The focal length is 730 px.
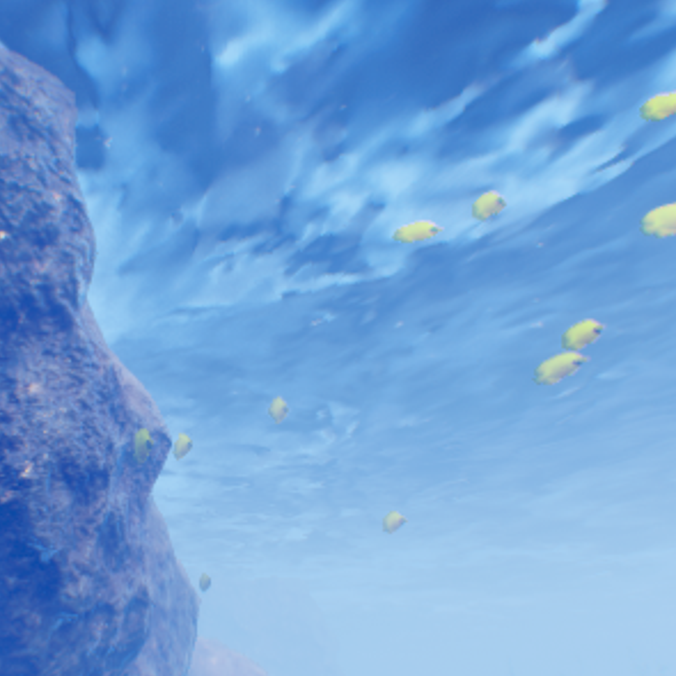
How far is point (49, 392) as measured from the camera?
335 inches

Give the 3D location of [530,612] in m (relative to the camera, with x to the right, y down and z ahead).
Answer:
(18.26, 27.11, 73.15)

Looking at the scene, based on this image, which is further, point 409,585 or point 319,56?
point 409,585

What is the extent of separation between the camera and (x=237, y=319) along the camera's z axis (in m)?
17.0

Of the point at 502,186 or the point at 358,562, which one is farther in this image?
the point at 358,562

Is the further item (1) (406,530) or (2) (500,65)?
(1) (406,530)

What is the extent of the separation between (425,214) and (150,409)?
6340 mm

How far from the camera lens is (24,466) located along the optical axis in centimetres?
793

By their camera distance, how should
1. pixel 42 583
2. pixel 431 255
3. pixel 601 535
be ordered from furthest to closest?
pixel 601 535 → pixel 431 255 → pixel 42 583

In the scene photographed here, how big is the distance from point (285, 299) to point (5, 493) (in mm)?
9382

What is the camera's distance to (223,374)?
19.5 m

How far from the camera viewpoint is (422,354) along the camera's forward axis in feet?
64.5

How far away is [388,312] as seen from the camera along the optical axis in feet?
57.6

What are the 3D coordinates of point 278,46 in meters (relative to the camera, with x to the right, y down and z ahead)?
(-0.93, -3.87, 10.73)

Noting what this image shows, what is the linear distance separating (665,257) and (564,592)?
5069 cm

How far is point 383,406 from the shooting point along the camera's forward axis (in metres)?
22.6

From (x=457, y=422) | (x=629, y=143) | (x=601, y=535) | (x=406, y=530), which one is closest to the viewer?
(x=629, y=143)

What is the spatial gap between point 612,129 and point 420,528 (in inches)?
1072

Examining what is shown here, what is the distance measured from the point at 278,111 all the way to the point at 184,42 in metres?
1.86

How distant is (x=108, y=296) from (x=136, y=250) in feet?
5.89

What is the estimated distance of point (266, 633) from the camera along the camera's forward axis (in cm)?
4468

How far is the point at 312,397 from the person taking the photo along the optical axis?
2141cm

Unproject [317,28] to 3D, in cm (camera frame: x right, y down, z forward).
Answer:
(-40, -400, 1060)
